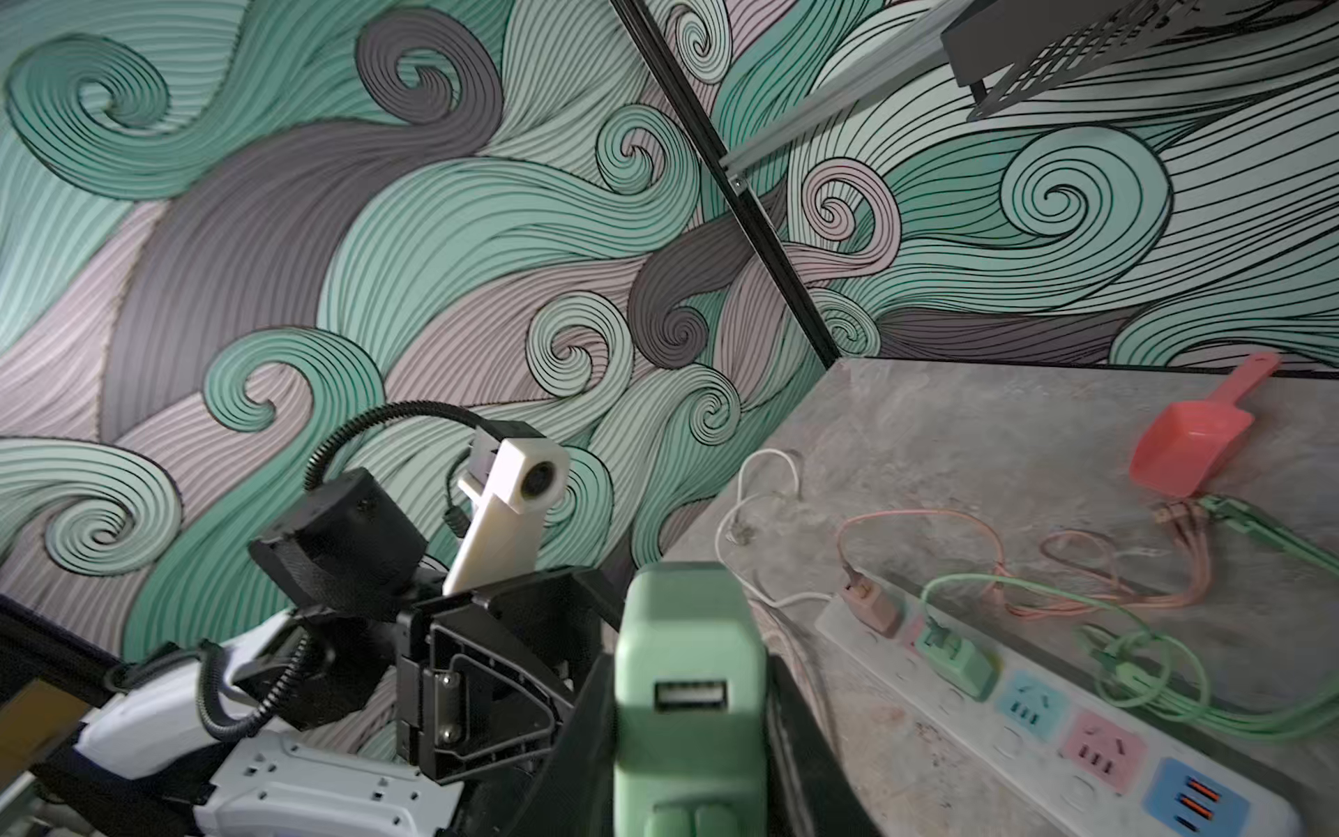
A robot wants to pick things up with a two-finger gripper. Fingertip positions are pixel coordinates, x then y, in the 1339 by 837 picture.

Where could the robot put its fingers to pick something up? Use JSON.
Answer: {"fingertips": [[847, 620], [877, 559]]}

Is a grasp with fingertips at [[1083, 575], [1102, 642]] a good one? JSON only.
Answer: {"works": true}

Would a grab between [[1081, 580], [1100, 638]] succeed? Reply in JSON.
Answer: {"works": true}

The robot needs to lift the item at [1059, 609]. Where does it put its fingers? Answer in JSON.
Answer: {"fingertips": [[1027, 638], [1120, 571]]}

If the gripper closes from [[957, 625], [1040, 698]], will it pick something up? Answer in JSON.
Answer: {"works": false, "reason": "slips"}

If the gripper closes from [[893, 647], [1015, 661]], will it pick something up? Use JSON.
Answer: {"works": true}

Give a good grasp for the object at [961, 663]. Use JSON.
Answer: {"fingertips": [[931, 681], [963, 630]]}

